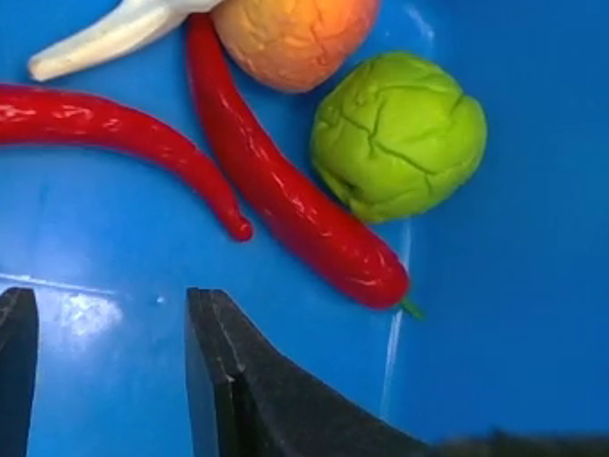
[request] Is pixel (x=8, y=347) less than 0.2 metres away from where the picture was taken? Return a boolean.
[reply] True
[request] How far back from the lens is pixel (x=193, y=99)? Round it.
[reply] Approx. 0.32 metres.
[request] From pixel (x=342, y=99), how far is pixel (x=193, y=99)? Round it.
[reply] Approx. 0.06 metres.
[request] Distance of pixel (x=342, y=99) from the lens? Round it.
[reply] Approx. 0.33 metres.
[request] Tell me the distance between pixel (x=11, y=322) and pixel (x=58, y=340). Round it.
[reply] Approx. 0.20 metres.
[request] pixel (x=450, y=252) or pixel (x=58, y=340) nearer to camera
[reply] Pixel (x=58, y=340).
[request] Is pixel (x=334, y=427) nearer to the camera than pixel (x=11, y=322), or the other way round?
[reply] Pixel (x=334, y=427).
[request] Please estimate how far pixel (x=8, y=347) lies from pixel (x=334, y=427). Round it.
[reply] Approx. 0.05 metres.
